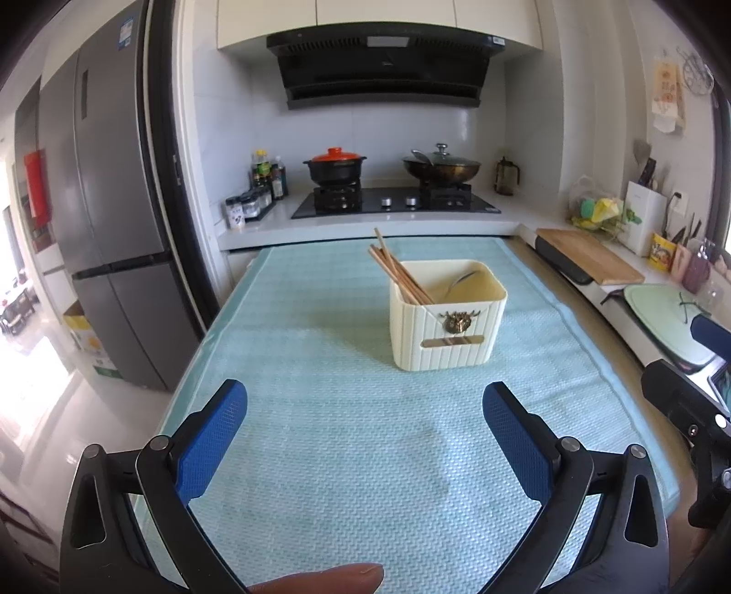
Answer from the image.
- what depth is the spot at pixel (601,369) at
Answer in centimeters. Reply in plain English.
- The depth of the spot at pixel (601,369) is 36.4 cm.
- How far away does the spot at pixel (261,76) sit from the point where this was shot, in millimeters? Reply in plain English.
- In this image, the depth of the spot at pixel (261,76) is roughly 971 mm.
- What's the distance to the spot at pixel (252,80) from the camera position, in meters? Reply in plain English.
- The camera is separated from the spot at pixel (252,80) by 0.973 m.
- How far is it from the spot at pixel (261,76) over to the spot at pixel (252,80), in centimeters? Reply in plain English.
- The real-world distance between the spot at pixel (261,76) and the spot at pixel (252,80) is approximately 4.5 cm.
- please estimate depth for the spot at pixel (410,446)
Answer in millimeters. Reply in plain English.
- Relative to the camera, the spot at pixel (410,446) sits at a depth of 313 mm.
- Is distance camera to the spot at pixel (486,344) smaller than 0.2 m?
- Nope.
